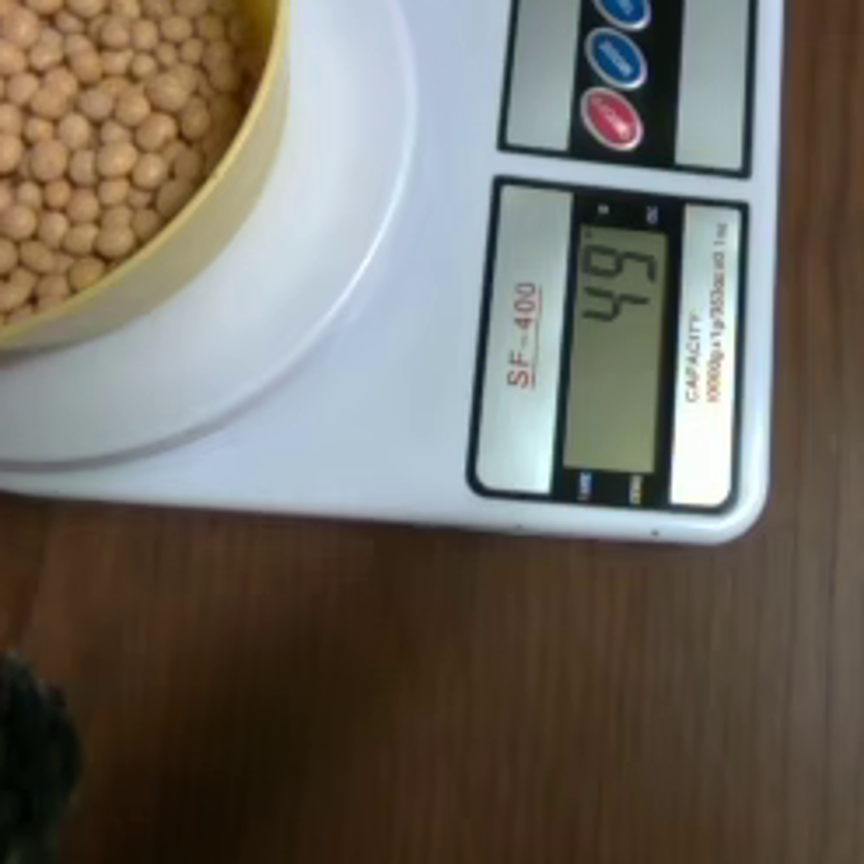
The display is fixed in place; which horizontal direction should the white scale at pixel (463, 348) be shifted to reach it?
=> right
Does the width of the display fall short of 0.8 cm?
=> no
